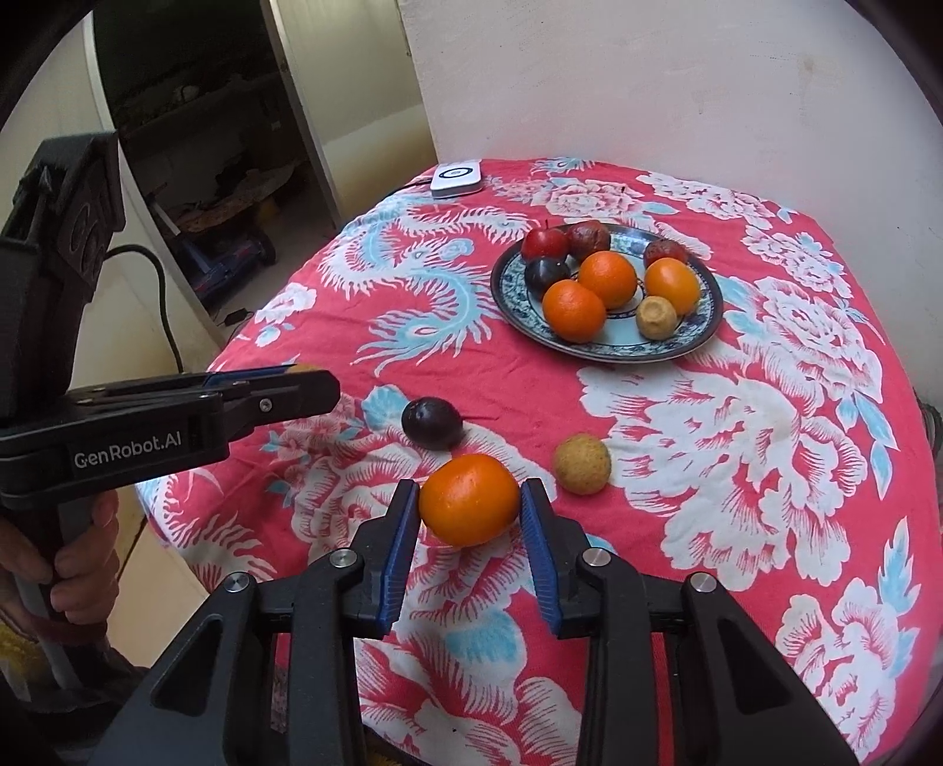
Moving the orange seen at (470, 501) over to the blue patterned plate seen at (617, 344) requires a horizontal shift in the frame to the right.
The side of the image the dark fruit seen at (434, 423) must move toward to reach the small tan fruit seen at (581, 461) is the right.
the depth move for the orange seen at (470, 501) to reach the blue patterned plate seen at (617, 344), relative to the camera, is farther
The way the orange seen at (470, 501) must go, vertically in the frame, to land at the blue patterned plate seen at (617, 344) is up.
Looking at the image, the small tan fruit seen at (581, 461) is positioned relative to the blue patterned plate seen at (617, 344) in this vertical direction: down.
